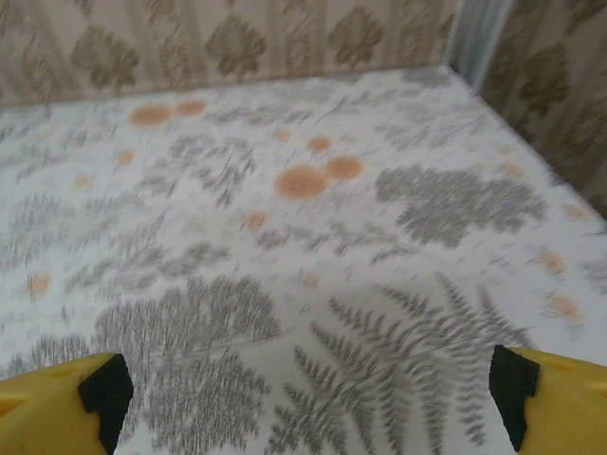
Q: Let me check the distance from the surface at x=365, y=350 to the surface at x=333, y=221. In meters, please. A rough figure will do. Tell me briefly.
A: Just about 0.10 m.
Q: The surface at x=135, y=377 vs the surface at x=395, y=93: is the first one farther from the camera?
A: no
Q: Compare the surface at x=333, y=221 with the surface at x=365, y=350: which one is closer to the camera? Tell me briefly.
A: The nearer one is the surface at x=365, y=350.
